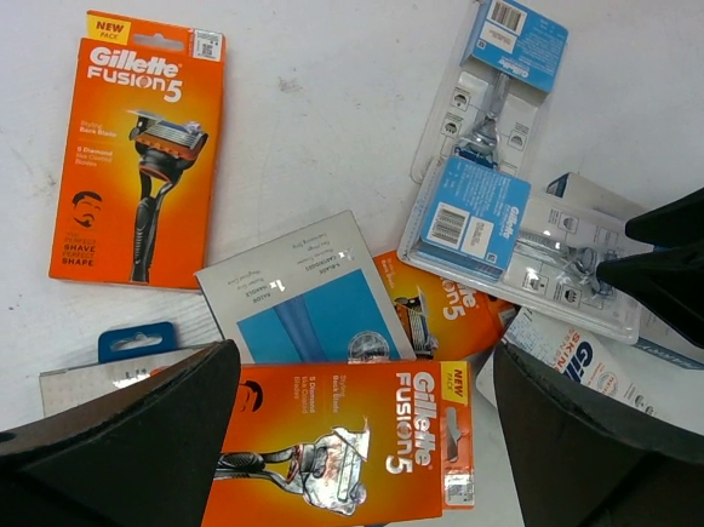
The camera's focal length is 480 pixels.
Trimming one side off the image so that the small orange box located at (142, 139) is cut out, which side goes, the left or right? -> Left.
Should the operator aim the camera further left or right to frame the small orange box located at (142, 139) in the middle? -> Left.
